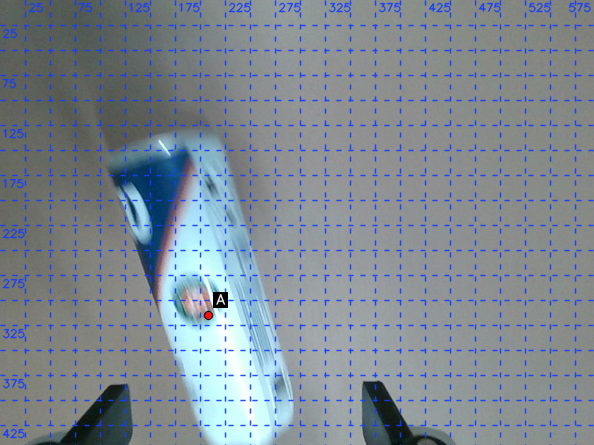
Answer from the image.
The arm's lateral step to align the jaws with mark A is 0.9 inches to the left.
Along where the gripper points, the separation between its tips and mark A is 2.1 inches.
